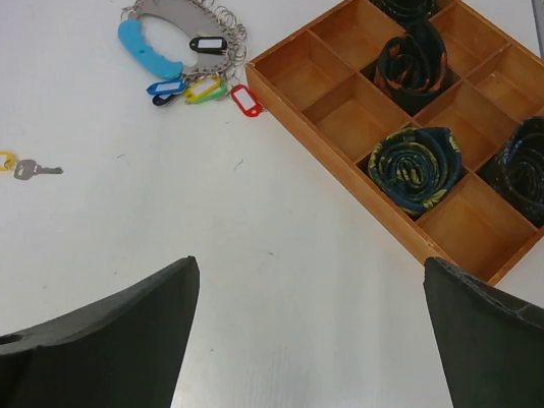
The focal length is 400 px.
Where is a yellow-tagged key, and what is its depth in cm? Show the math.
Position in the image: (206, 85)
Endpoints: (186, 99), (217, 75)
Apparent size = √((217 − 186)² + (99 − 75)²) = 39 px
True size ≈ 4.9 cm
Distance = focal length × true size ÷ apparent size = 400 × 4.9 ÷ 39 = 50.3 cm
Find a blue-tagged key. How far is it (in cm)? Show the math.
Position in the image: (176, 85)
Endpoints: (147, 89), (185, 85)
Apparent size = √((185 − 147)² + (89 − 85)²) = 38 px
True size ≈ 4.8 cm
Distance = focal length × true size ÷ apparent size = 400 × 4.8 ÷ 38 = 50.5 cm
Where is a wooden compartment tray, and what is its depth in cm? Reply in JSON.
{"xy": [312, 78], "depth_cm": 48.6}
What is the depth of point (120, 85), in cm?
48.4
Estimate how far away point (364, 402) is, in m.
0.364
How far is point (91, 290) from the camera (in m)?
0.395
